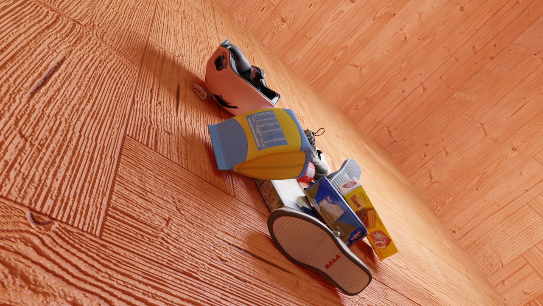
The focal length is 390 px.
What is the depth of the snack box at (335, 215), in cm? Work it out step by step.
Opposite edges: (313, 183), (358, 240)
True size across the view ≈ 18.8 cm
Size in the image = √((358 − 313)² + (240 − 183)²) = 73 px
Distance = focal length × true size / size in the image = 390 × 18.8 / 73 = 100.4 cm
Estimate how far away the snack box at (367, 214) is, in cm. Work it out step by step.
Opposite edges: (346, 180), (390, 256)
True size across the view ≈ 25.7 cm
Size in the image = √((390 − 346)² + (256 − 180)²) = 88 px
Distance = focal length × true size / size in the image = 390 × 25.7 / 88 = 113.9 cm
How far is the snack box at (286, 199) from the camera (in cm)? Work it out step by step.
Opposite edges: (254, 179), (317, 218)
True size across the view ≈ 17.9 cm
Size in the image = √((317 − 254)² + (218 − 179)²) = 74 px
Distance = focal length × true size / size in the image = 390 × 17.9 / 74 = 94.3 cm
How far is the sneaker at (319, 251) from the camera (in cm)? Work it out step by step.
Opposite edges: (269, 213), (366, 286)
True size across the view ≈ 25.8 cm
Size in the image = √((366 − 269)² + (286 − 213)²) = 121 px
Distance = focal length × true size / size in the image = 390 × 25.8 / 121 = 83.2 cm
